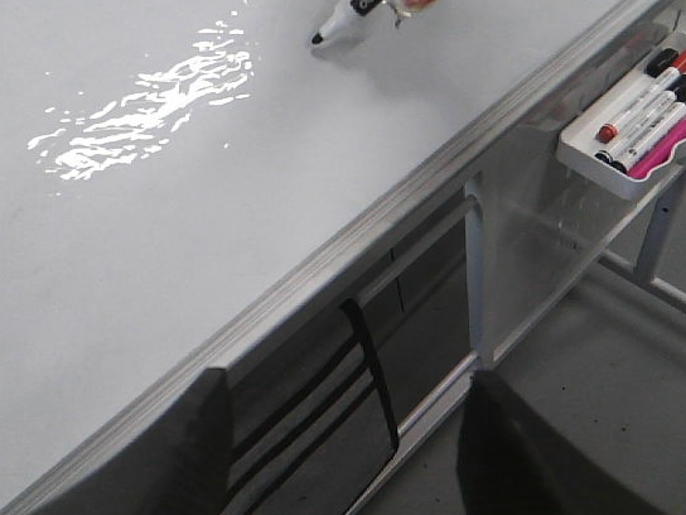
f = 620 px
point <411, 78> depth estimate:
0.361 m
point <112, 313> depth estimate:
0.299 m
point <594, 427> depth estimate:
1.106 m
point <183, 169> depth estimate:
0.308 m
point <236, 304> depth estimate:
0.327 m
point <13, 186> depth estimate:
0.275 m
